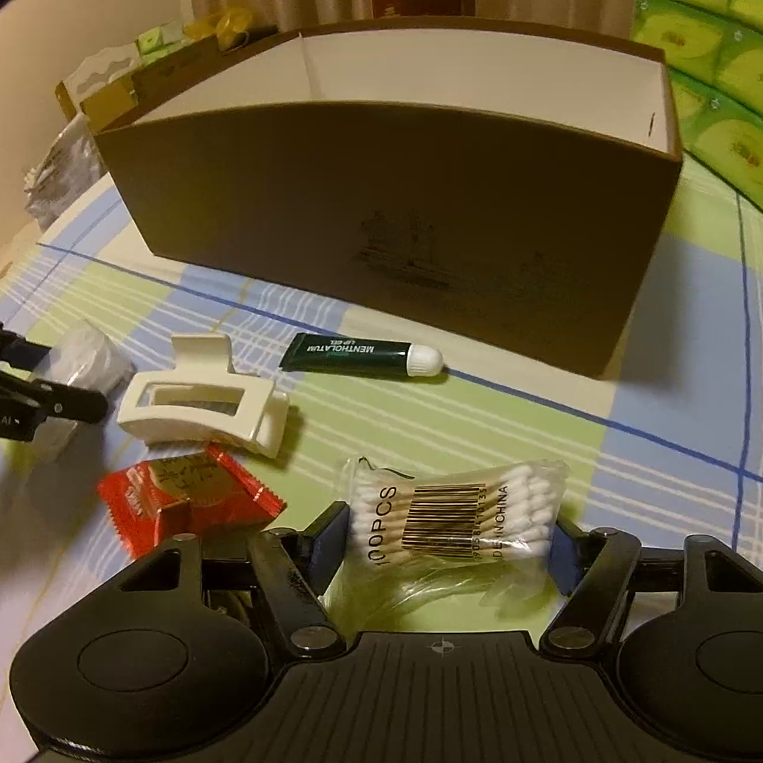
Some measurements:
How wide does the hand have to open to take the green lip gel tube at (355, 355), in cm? 1.8 cm
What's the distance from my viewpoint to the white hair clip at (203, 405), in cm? 18.0 cm
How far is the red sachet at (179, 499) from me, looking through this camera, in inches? 5.4 in
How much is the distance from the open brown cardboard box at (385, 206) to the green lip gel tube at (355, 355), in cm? 7.1 cm
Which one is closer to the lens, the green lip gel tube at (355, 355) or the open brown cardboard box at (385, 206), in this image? The open brown cardboard box
